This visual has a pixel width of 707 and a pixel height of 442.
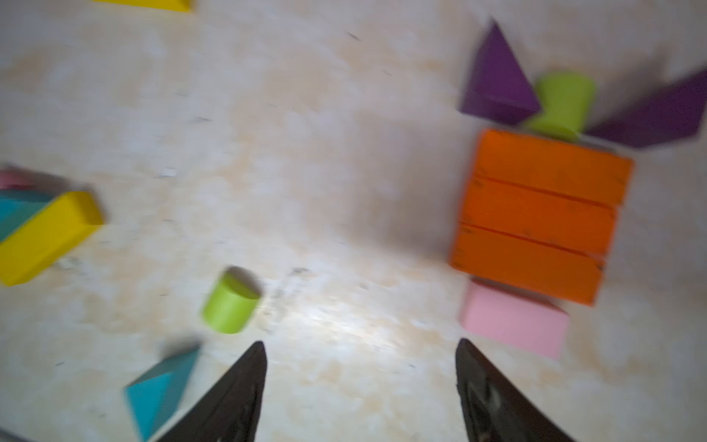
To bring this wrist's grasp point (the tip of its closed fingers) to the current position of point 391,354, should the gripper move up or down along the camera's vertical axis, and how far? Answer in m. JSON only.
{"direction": "down", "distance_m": 0.044}

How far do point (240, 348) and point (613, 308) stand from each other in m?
0.272

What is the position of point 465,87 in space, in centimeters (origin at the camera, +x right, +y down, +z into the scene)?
(7.5, -8.2, 16.7)

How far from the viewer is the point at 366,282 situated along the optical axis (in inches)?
7.26

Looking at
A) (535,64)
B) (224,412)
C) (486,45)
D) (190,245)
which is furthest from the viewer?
(190,245)

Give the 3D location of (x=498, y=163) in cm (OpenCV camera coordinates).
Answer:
(9.4, -3.3, 16.1)

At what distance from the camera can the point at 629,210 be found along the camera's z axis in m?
0.169

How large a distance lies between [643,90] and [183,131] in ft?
1.084

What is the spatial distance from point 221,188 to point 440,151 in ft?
0.550

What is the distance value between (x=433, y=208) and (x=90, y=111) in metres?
0.283

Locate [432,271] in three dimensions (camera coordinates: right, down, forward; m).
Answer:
(0.057, 0.036, 0.180)

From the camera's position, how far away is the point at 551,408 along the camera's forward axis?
17.6 cm

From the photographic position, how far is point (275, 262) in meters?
0.190

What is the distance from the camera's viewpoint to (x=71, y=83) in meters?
0.202

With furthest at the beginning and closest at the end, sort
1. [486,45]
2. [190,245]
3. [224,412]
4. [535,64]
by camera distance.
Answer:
[190,245]
[535,64]
[486,45]
[224,412]

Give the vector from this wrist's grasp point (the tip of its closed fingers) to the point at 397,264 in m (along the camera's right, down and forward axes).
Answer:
(0.032, -0.019, 0.087)

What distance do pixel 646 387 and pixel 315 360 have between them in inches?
9.12

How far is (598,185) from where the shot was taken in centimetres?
15.6

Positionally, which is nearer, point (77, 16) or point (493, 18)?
point (493, 18)

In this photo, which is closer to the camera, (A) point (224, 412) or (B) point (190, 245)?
(A) point (224, 412)

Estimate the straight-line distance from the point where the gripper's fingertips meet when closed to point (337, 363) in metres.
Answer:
0.107

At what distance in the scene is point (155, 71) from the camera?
195 millimetres

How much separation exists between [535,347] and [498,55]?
173mm

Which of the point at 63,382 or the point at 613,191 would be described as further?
the point at 63,382

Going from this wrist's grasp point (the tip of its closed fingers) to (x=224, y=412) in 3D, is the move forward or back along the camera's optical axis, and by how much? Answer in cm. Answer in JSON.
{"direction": "back", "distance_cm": 2.4}

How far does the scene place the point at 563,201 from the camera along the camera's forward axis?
0.158 m

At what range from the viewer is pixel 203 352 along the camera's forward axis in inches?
7.79
